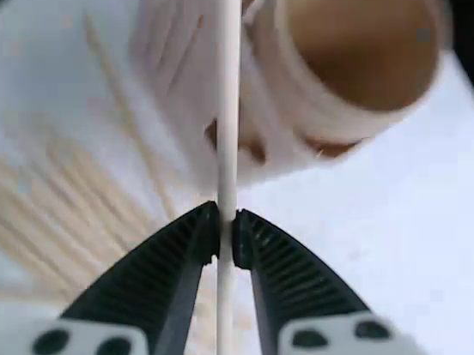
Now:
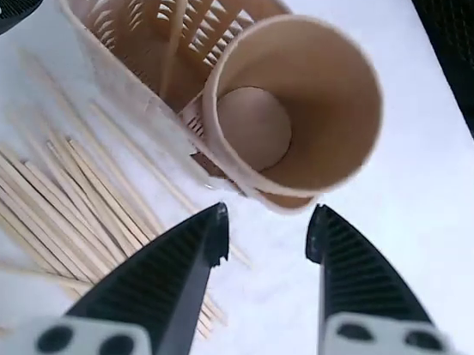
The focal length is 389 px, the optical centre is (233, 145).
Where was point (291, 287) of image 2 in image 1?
hidden
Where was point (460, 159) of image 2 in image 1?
out of view
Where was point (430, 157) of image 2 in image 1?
[450, 131]
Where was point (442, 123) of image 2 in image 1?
[455, 96]
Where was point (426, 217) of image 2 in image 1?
[457, 193]
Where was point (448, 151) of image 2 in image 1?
[466, 124]
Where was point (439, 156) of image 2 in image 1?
[458, 130]
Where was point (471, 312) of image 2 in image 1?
out of view
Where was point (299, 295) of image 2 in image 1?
hidden
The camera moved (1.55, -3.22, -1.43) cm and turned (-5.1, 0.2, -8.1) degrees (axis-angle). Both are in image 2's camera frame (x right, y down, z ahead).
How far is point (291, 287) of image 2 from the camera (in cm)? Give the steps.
Match in image 1: hidden, so can't triangulate
Estimated depth ≈ 36.2 cm
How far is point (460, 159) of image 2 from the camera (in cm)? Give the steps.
Match in image 1: out of view, so can't triangulate
Estimated depth ≈ 45.2 cm
